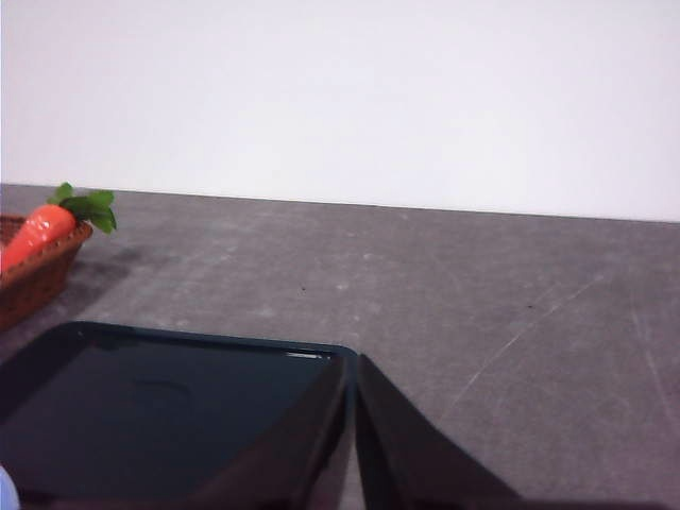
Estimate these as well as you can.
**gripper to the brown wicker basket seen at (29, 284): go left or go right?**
left

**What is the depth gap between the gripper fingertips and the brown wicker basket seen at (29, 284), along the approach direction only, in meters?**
0.282

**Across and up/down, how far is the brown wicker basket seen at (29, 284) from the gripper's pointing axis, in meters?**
left 0.281 and down 0.107

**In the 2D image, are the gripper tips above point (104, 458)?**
yes

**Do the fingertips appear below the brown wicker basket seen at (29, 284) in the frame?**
yes

